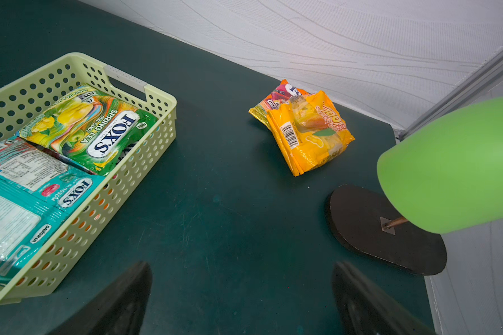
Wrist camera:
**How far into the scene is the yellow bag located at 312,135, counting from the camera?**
37.1 cm

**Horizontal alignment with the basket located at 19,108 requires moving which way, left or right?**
Left

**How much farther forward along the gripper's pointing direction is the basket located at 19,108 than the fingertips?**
22.7 cm

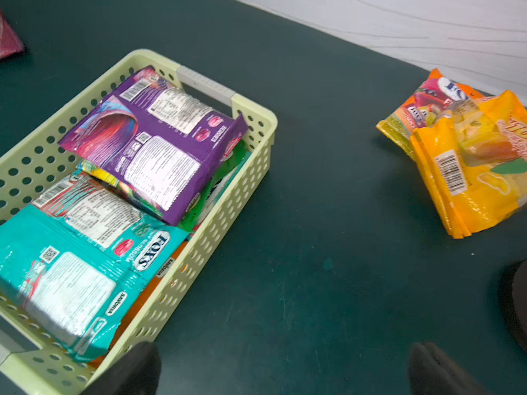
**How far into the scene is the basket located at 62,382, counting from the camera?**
19.5 cm

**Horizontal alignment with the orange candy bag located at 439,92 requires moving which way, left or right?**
Right

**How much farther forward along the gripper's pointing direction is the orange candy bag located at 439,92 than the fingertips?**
37.5 cm

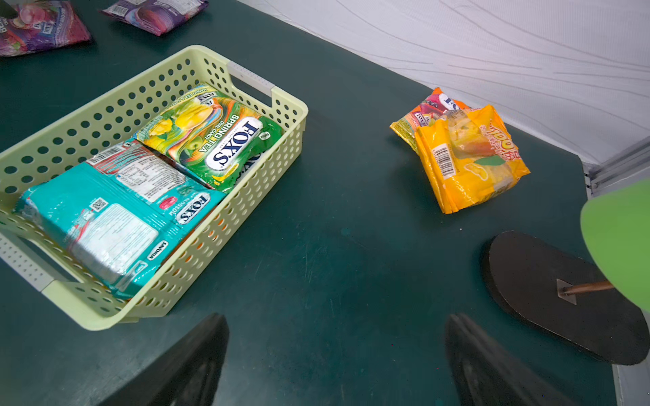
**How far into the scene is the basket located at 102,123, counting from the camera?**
28.0 cm

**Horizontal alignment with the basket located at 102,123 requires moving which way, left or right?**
Left

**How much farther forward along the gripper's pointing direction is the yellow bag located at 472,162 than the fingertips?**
27.0 cm

